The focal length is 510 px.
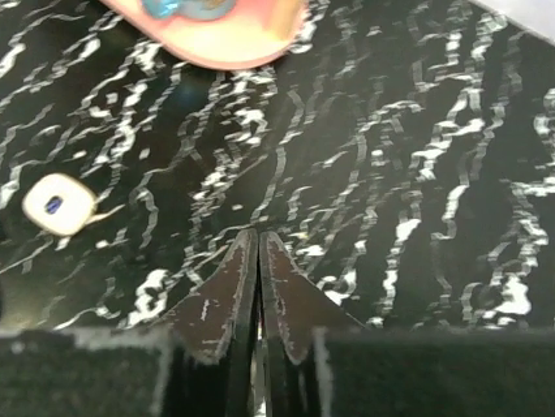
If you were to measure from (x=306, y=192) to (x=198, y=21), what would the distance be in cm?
20.7

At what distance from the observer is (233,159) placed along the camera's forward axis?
1.638 feet

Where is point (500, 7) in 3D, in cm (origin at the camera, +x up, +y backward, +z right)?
(26.0, -64.8, 28.8)

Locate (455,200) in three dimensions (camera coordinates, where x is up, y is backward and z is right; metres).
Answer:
(0.009, -0.537, 0.185)

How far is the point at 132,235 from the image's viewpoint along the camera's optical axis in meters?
0.453

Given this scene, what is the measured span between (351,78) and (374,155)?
96 millimetres

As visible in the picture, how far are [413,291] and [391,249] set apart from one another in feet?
0.143

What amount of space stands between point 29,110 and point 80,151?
66 millimetres

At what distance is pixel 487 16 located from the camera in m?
0.647

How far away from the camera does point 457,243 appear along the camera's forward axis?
1.702 feet

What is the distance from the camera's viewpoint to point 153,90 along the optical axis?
1.666 ft

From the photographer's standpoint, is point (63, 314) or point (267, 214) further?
point (267, 214)

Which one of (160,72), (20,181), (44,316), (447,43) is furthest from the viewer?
(447,43)

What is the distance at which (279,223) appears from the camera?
1.591 ft

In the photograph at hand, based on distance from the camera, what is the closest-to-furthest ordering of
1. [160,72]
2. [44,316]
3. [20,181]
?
[44,316]
[20,181]
[160,72]

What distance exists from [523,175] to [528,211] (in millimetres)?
43

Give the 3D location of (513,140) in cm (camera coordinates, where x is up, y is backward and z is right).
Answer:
(7.8, -58.2, 26.8)

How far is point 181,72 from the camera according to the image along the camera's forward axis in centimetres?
52.3

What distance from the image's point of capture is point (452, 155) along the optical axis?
21.90 inches

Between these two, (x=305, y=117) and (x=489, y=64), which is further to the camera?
(x=489, y=64)

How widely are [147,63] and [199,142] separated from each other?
10.6 centimetres

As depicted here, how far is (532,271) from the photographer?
1.722ft

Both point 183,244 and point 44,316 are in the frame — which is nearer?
point 44,316
